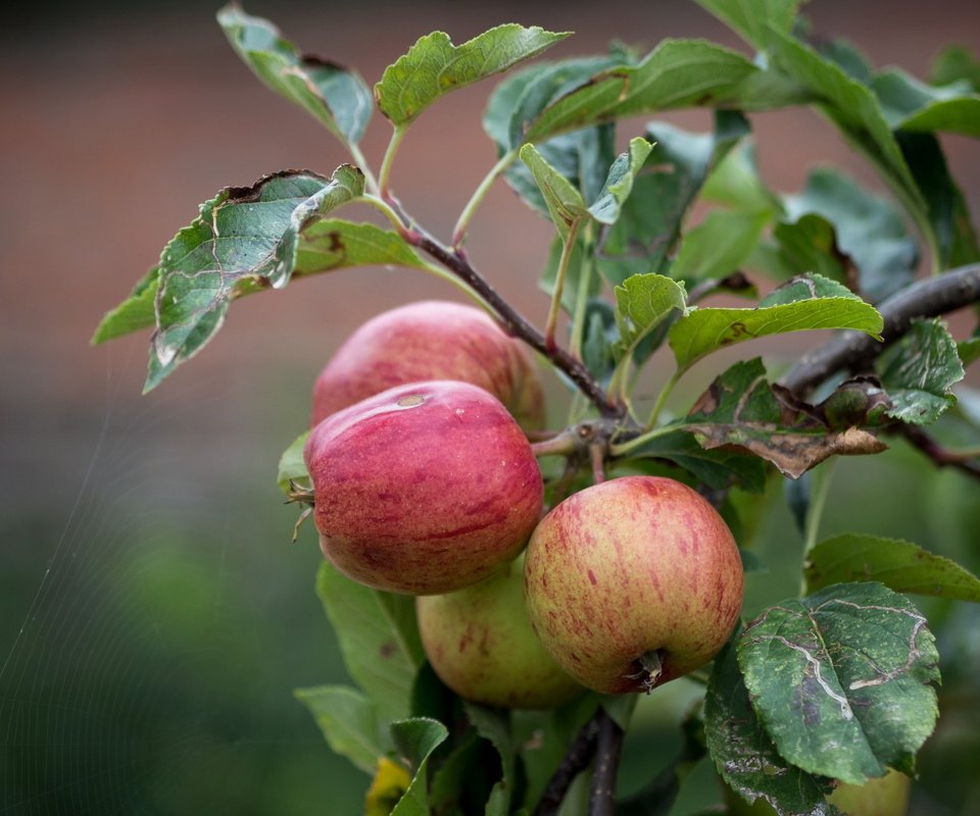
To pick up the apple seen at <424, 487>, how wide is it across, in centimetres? I'd say 6.6 centimetres.
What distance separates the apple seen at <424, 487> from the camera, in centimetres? 46.1 centimetres or so.
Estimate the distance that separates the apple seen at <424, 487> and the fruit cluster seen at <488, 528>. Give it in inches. My estimate is 0.9 inches.
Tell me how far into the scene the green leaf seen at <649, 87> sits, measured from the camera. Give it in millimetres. I'd say 545 millimetres.
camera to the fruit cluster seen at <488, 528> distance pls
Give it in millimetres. The depth is 468 millimetres.
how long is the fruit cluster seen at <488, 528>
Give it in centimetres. I make the fruit cluster seen at <488, 528> about 13.6 centimetres.
